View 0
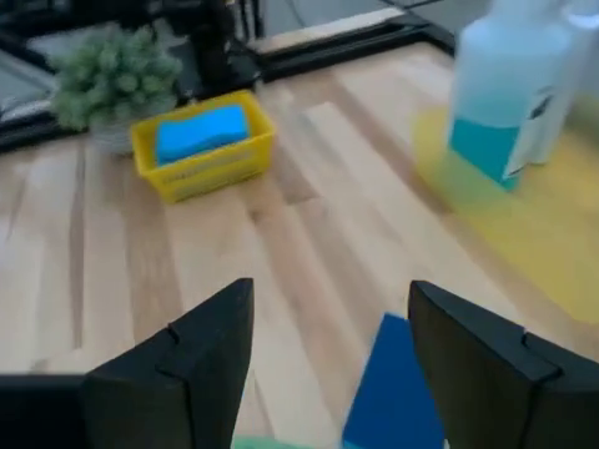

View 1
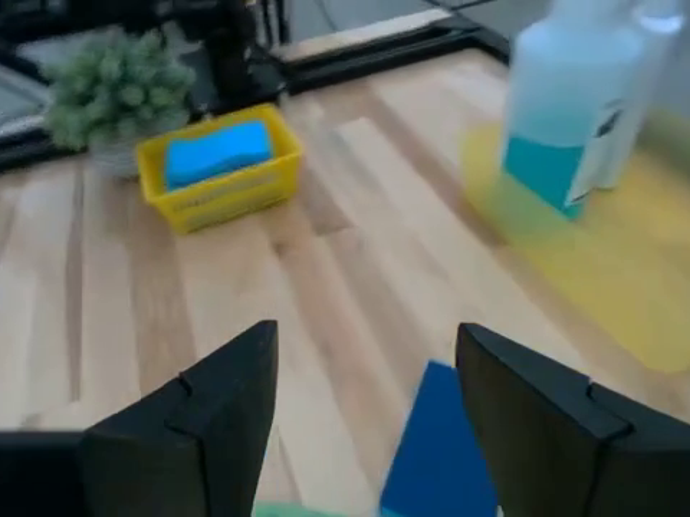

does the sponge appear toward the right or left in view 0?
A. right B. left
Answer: B. left
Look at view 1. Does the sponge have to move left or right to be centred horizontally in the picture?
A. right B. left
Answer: A. right
